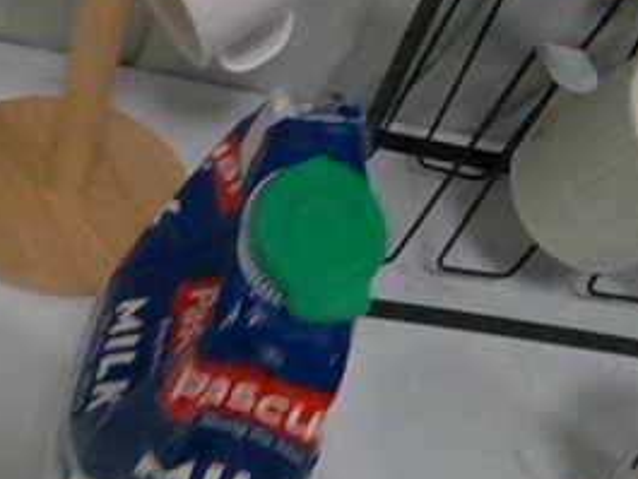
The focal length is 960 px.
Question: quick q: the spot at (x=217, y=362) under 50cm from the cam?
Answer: Yes

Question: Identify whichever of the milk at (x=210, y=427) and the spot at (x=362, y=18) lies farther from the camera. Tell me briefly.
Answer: The spot at (x=362, y=18) is deeper.

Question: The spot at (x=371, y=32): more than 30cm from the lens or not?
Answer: Yes

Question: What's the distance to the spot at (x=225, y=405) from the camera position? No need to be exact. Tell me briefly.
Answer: 22cm from the camera.

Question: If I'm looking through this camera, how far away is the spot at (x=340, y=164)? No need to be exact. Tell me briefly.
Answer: Depth: 21cm.

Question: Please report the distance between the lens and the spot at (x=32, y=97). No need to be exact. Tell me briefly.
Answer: 48cm, roughly.

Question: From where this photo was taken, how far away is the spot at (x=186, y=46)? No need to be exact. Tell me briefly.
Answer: About 42cm from the camera.

